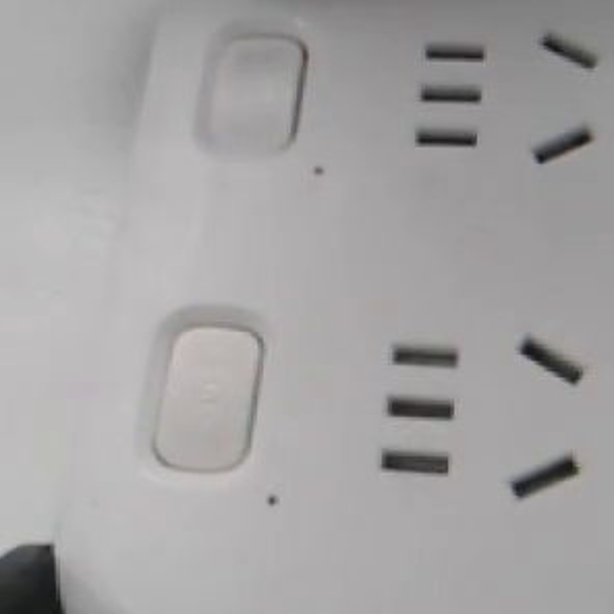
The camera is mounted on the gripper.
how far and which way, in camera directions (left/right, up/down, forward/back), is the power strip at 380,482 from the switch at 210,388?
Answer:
0.020 metres to the right, 0.010 metres down and 0.006 metres back.
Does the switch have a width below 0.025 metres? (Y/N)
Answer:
Y.
